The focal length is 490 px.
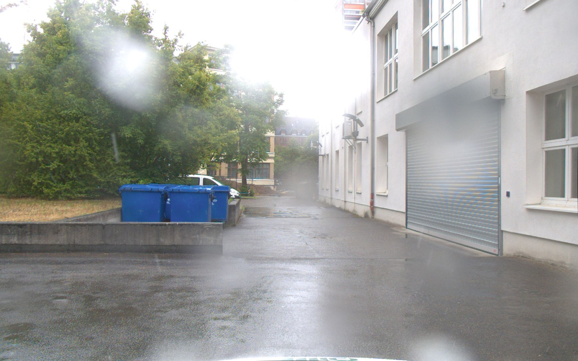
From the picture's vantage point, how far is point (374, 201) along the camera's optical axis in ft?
69.0

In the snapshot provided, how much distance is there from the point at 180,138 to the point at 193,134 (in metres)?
1.45

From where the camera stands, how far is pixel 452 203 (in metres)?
13.0

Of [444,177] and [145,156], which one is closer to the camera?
[444,177]

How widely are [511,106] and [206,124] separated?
1327 cm

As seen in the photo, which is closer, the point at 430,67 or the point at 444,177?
the point at 444,177

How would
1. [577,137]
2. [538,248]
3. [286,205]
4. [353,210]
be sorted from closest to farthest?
1. [577,137]
2. [538,248]
3. [353,210]
4. [286,205]

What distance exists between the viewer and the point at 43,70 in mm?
18429

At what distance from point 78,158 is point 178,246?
31.0 ft

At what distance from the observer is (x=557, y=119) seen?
9.81m

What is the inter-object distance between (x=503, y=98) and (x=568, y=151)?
74.5 inches

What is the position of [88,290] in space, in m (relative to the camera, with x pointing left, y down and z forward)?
(3.74, 1.97, 8.88)

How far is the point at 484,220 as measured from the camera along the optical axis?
11.2m

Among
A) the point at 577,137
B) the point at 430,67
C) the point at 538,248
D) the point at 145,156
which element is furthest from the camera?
the point at 145,156

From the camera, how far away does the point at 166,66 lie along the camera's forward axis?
17887 mm

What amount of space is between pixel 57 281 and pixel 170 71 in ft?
32.2

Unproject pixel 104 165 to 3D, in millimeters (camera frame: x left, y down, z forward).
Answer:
(6871, -439, 17620)

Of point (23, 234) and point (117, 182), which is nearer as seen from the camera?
point (23, 234)

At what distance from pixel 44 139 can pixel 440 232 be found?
13.4m

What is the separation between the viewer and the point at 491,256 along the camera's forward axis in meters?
9.62

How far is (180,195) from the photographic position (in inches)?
537

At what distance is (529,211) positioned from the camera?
9.37 m

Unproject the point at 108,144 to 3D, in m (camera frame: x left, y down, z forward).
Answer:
(6.82, -1.17, 17.86)
